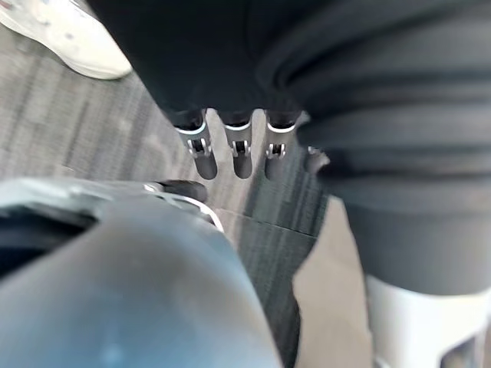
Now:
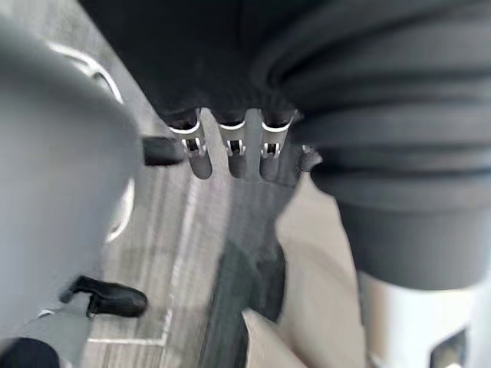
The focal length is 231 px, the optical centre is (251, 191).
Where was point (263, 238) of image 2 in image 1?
[273, 282]
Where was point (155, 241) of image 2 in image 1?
hidden
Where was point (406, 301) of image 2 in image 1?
on the gripper
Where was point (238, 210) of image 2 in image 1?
[250, 254]
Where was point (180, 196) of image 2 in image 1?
hidden
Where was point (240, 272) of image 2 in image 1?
hidden
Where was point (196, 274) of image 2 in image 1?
hidden
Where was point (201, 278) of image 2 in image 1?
hidden
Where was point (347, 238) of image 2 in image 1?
on the gripper
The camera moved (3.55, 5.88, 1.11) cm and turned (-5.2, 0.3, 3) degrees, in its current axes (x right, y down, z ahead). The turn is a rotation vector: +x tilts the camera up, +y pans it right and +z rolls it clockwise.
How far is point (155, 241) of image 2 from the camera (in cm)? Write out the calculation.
Same point in image 1: hidden, so can't triangulate
Depth by eye ≈ 55.4 cm
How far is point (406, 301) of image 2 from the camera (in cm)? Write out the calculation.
Same point in image 1: it moves with the camera, so can't triangulate
Depth by eye ≈ 7.0 cm
